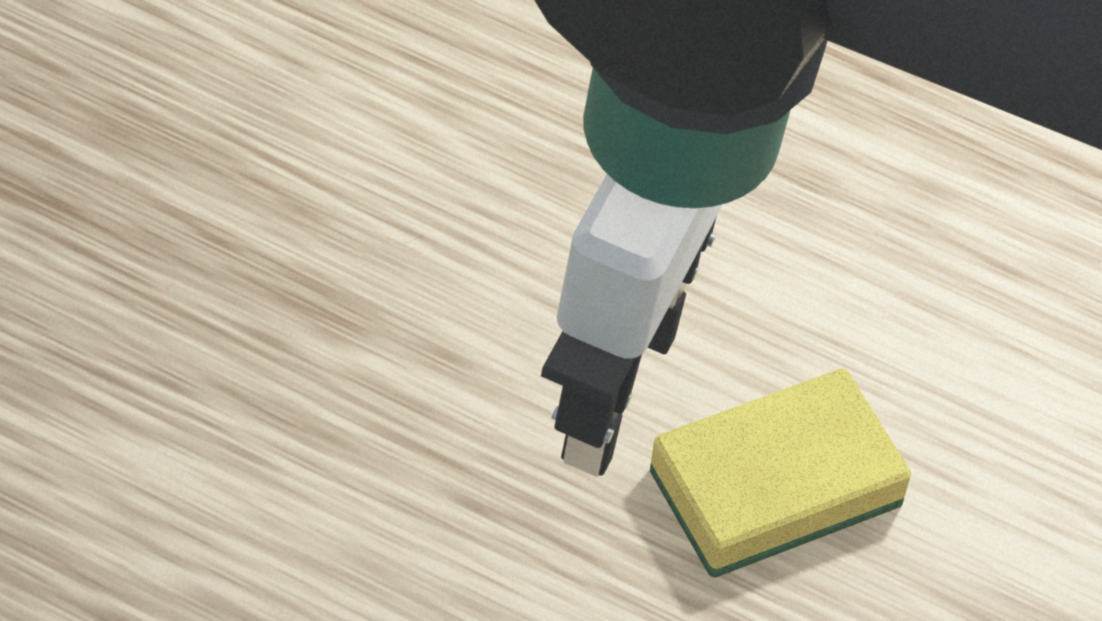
From where the picture was taken, the surface at (1032,219) is about 1.41 metres away.
The estimated depth of the sponge near (778,472) from the camera is 1.29 metres.
Going straight from the sponge near (778,472) to the surface at (559,38) covers 0.27 metres.
distance from the surface at (1032,219) to the surface at (711,522) is roughly 0.24 metres
Going straight from the surface at (792,112) to the surface at (817,398) covers 0.18 metres.
In the depth comparison of the surface at (670,197) and the surface at (559,38), the closer one is the surface at (670,197).
The surface at (708,431) has a depth from the camera of 1.30 metres.
